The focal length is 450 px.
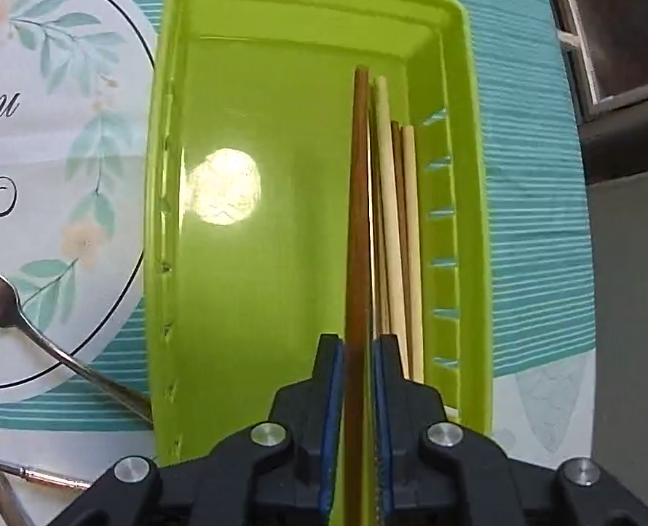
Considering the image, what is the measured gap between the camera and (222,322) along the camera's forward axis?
6.76 inches

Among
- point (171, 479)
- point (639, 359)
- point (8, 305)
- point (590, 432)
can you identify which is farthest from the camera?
point (639, 359)

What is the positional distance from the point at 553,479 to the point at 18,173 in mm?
204

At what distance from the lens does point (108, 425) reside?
0.530 feet

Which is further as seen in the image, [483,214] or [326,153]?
[326,153]

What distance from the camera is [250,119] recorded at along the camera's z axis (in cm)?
17.6

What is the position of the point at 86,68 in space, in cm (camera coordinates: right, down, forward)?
(-10.5, -8.0, 16.1)

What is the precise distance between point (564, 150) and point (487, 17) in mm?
89

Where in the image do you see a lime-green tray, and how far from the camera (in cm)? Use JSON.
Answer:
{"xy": [303, 17], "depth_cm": 16.2}

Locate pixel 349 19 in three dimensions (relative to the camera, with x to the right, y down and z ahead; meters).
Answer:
(0.009, -0.100, 0.165)

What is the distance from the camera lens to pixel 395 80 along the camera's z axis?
0.635 ft

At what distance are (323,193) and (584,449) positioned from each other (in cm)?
21.9

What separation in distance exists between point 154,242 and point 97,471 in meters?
0.11

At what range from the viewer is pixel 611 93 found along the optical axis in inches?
18.73

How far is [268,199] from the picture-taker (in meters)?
0.18

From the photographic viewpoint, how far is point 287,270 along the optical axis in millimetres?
179

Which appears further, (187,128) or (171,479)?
(187,128)

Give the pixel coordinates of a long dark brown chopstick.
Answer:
(357,206)

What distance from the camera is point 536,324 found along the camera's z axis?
0.704 ft
